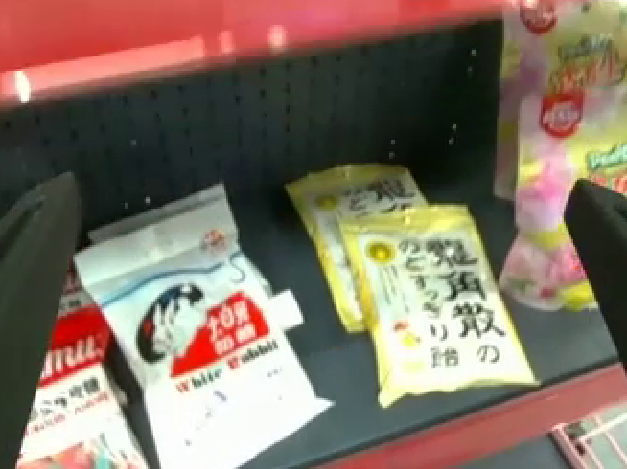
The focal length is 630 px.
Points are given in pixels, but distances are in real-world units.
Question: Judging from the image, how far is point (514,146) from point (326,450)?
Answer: approximately 0.344 m

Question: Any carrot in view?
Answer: no

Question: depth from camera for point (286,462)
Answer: approximately 0.478 m

